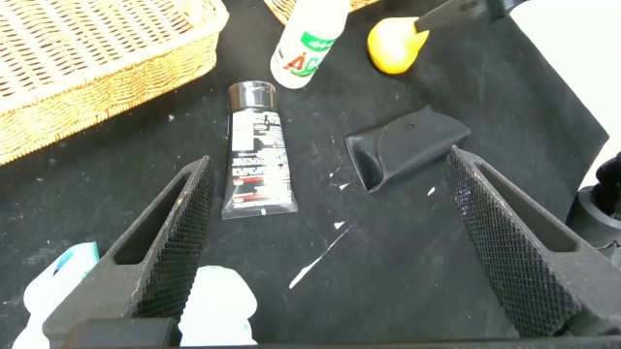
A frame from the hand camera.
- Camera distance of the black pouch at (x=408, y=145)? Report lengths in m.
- Somewhere near 0.375 meters.
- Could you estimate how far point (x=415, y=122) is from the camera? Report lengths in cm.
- Point (x=415, y=122) sits about 39.1 centimeters away.
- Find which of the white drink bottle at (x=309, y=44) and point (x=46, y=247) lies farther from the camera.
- The white drink bottle at (x=309, y=44), it's more distant.
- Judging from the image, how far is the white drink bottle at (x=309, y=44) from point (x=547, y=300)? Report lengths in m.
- Estimated: 0.287 meters.
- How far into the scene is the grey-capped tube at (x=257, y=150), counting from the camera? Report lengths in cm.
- I'd say 29.7 centimeters.
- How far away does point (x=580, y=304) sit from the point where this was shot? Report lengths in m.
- 0.066 meters or so.
